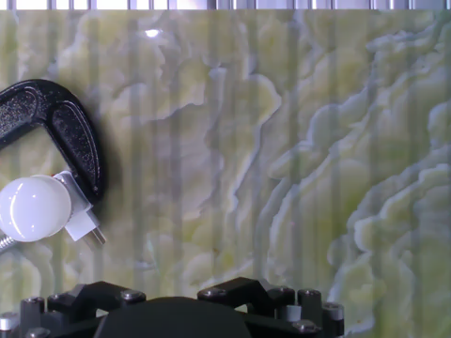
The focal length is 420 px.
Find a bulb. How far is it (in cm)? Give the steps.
Pixel: (33, 206)
Edges: (26, 178), (39, 239)
Apparent size = sqrt((39 - 26)^2 + (239 - 178)^2) = 62 px
Real size: about 4.8 cm
Depth = focal length * real size / apparent size = 420 * 4.8 / 62 = 32.5 cm
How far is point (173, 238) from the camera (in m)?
0.425
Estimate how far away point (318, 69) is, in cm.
42.8
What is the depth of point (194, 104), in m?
0.425
